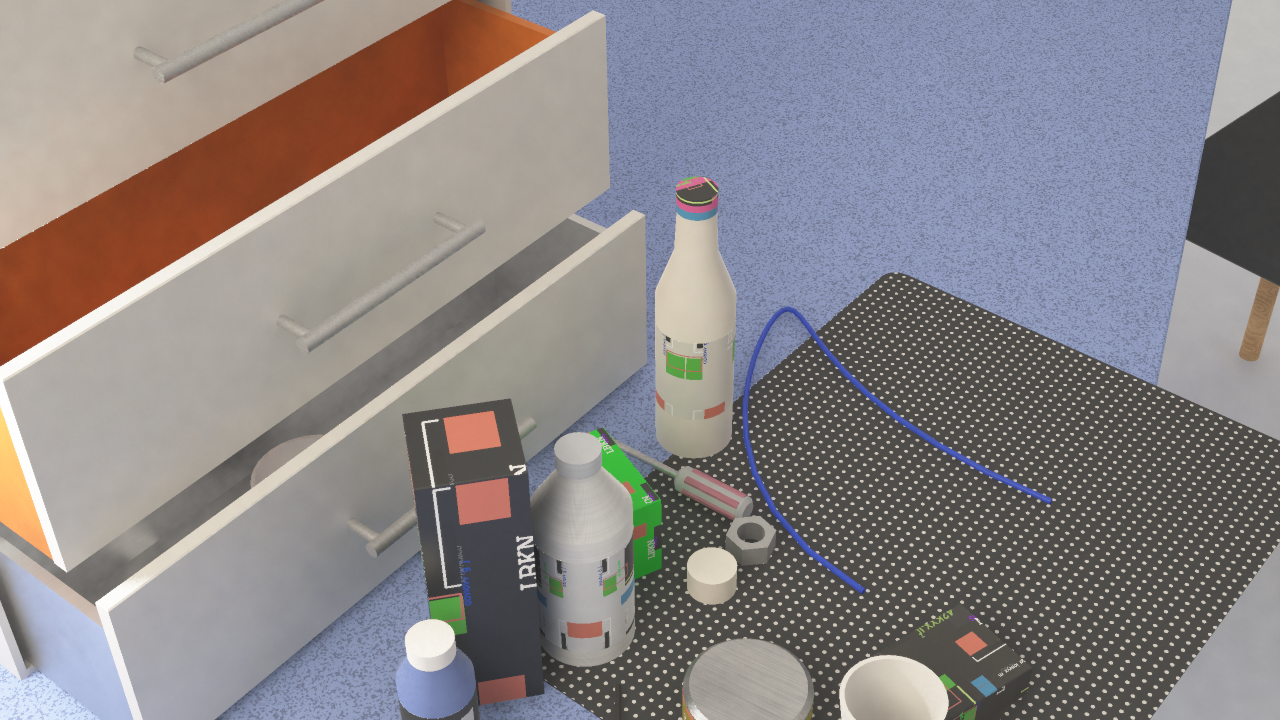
What depth does the camera see the cap at (711, 575) at? Measure in inches. No need to be exact. Return JSON.
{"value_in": 46}

How far are the cap at (711, 575) and the bottle at (435, 676) from each other? Measure in inches. No need to be exact. Return JSON.
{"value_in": 9}

Is the point at (71, 581) or is the bottle at (435, 676) the farther one from the camera? Return JSON.
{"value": "point at (71, 581)"}

For this image, determine the depth of the screwdriver at (700, 486). Measure in inches. No need to be exact. Return JSON.
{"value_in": 49}

If I'm looking through this camera, how far away is the point at (623, 275)? Measure in inches. No need to be exact. Return JSON.
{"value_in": 51}

